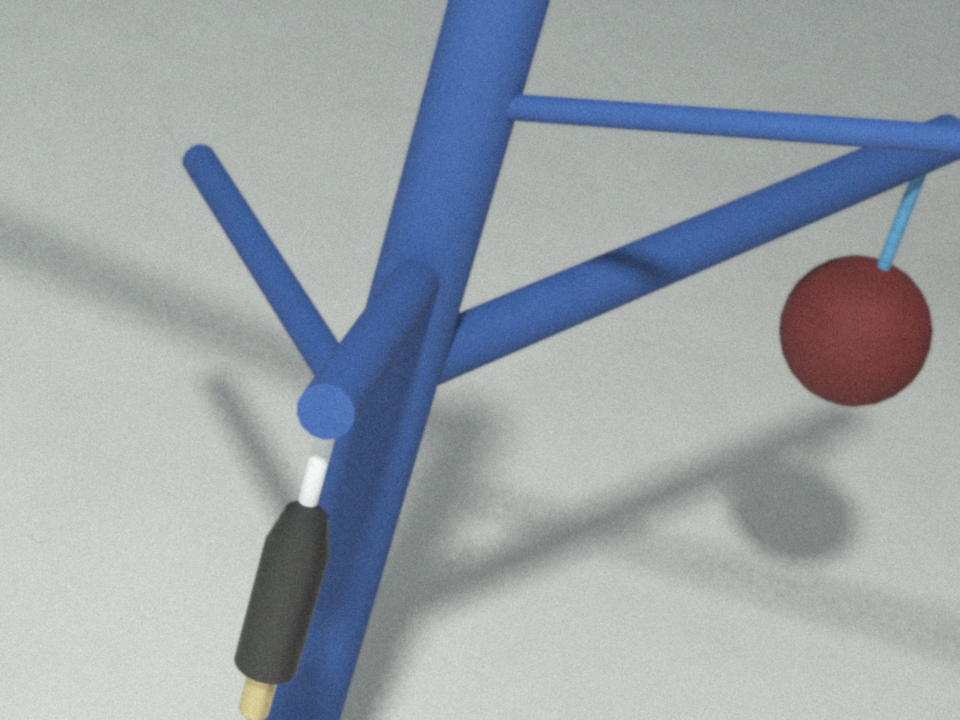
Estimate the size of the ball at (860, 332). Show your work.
Physical size ≈ 3.9 cm
Edges: (785, 301), (925, 360)
Apparent size = sqrt((925 - 785)^2 + (360 - 301)^2) = 152 px
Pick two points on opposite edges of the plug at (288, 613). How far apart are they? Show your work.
Physical size ≈ 1.1 cm
Edges: (248, 603), (311, 620)
Apparent size = sqrt((311 - 248)^2 + (620 - 603)^2) = 65 px
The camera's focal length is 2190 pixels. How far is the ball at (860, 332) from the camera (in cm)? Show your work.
Distance = focal length * physical size / apparent size = 2190 * 3.9 / 152 = 56.2 cm
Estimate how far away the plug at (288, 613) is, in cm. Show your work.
Distance = focal length * physical size / apparent size = 2190 * 1.1 / 65 = 37.1 cm
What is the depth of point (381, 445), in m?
0.446
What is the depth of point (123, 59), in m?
1.016
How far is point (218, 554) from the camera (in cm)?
68.1
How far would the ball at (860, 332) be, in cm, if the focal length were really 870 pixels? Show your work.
Distance = focal length * physical size / apparent size = 870 * 3.9 / 152 = 22.3 cm
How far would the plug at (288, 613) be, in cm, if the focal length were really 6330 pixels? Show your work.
Distance = focal length * physical size / apparent size = 6330 * 1.1 / 65 = 107.1 cm
